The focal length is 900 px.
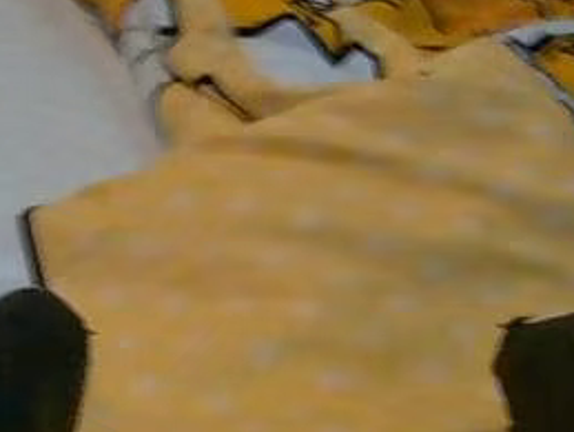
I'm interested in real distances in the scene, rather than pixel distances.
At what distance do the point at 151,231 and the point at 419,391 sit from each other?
12.4 centimetres

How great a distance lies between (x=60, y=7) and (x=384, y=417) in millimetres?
462

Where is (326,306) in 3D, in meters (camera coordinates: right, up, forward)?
(0.014, -0.034, 0.329)

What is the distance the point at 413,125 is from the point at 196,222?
106 millimetres

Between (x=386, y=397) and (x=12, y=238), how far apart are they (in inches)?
6.71

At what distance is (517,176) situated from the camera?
0.387m

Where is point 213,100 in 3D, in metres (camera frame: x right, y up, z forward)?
(-0.039, 0.059, 0.469)

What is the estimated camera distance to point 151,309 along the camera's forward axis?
0.328 meters

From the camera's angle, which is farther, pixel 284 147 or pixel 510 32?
pixel 510 32

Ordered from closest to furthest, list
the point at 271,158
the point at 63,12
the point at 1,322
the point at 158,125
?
the point at 1,322
the point at 271,158
the point at 158,125
the point at 63,12

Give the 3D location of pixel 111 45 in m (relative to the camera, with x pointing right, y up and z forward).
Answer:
(-0.119, 0.115, 0.609)

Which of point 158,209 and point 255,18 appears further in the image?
point 255,18

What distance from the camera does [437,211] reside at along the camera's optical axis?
0.368 metres

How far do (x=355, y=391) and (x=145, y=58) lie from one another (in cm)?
29.9

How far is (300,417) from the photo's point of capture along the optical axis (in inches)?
11.14

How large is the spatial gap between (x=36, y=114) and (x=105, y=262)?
199mm

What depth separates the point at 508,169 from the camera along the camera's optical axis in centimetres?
38.8

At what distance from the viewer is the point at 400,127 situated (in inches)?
15.46

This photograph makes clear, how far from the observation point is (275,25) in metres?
0.509

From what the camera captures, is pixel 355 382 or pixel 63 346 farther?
pixel 355 382

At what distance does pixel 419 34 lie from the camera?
694mm

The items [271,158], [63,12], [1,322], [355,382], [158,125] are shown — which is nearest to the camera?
[1,322]

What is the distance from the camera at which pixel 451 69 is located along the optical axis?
0.417 m
